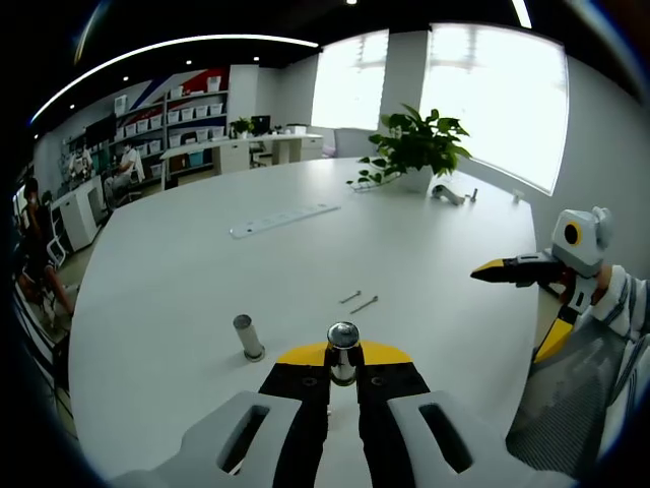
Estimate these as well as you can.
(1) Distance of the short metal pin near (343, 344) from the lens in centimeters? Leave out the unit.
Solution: 8.7
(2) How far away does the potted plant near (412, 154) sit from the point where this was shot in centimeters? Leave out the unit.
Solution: 72.8
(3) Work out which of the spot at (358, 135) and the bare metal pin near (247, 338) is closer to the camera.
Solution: bare metal pin near (247, 338)
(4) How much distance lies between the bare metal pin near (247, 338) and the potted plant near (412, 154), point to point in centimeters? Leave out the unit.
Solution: 79.2
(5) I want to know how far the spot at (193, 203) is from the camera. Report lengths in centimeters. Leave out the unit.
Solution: 56.9
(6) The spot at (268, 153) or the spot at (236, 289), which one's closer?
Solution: spot at (236, 289)
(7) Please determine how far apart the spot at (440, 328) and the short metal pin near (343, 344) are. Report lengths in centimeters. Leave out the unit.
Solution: 25.1
